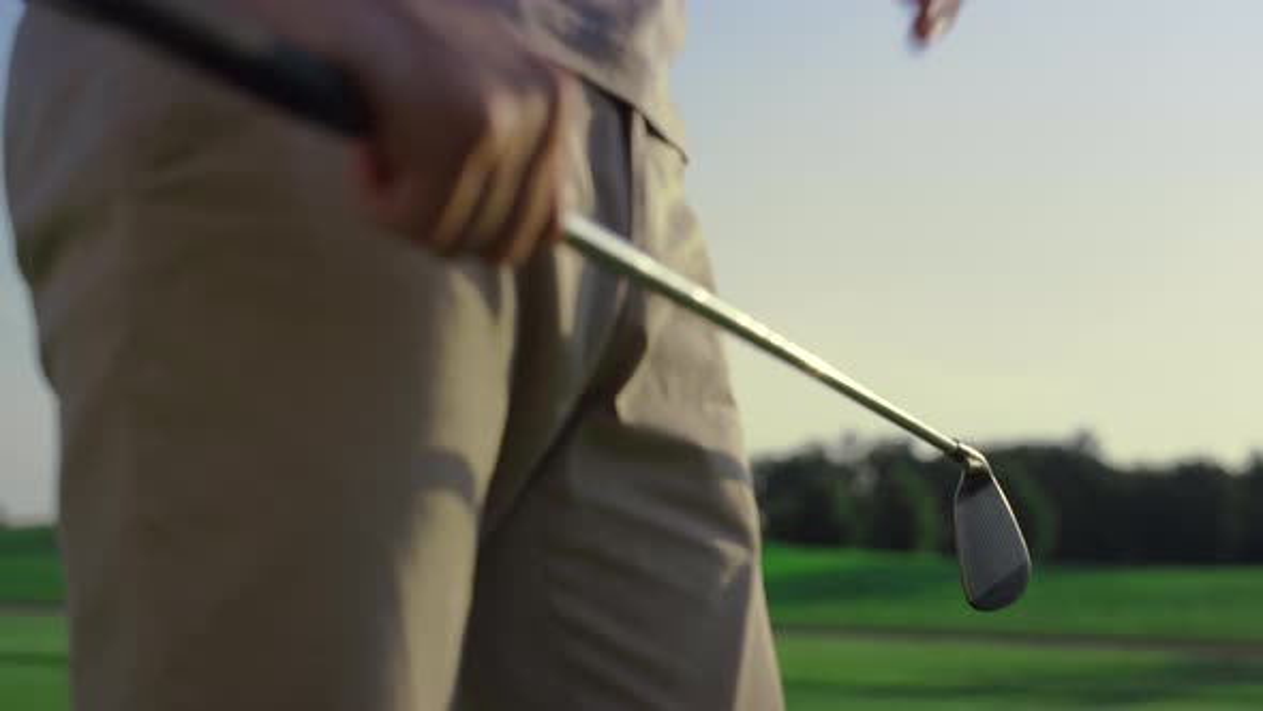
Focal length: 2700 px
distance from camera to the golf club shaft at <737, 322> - 1.62 m
